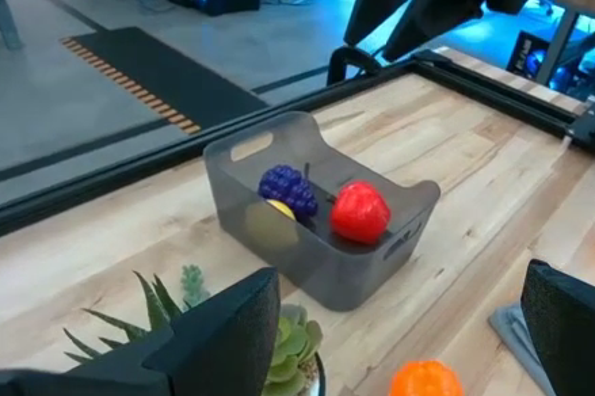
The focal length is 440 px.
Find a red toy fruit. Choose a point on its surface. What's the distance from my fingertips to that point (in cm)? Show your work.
Where the fingertips would meet: pixel (398, 284), depth ≈ 11.0 cm
Red toy fruit: pixel (361, 210), depth ≈ 42.1 cm
Ahead = object depth - fingertip depth = 42.1 - 11.0 = 31.1 cm
Right of the fingertips ≈ -0.7 cm
Down from the fingertips ≈ -1.6 cm
Distance = √(ahead² + right² + down²) = √(31.1² + (-0.7)² + (-1.6)²) = 31.1 cm
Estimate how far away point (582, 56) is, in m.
2.49
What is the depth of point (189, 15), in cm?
352.5
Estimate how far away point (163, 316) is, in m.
0.24
